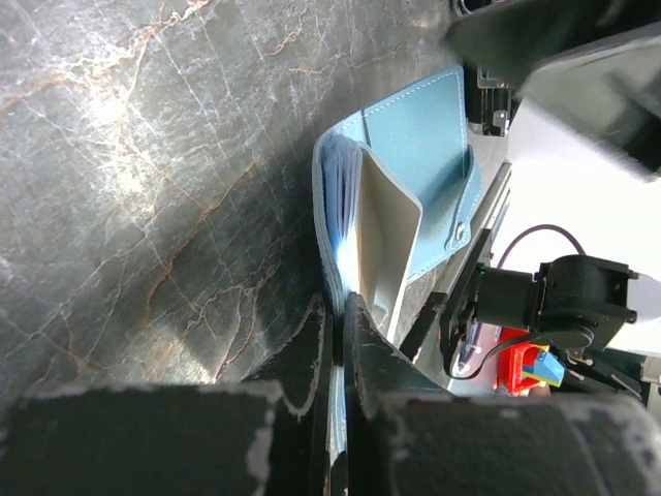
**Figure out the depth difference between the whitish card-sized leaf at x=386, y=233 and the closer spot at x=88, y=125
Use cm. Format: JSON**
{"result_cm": 6.8}

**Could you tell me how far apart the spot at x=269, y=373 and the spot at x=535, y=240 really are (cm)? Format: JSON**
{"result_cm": 76.4}

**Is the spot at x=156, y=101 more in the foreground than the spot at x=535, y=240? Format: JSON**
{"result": true}

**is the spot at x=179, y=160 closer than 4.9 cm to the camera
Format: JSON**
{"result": false}

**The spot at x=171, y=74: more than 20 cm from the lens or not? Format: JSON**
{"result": false}

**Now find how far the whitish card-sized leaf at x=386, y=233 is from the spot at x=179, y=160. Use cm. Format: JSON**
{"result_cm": 7.9}

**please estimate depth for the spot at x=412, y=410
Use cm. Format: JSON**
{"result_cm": 3.2}

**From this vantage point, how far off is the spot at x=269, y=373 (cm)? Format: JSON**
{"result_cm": 8.4}

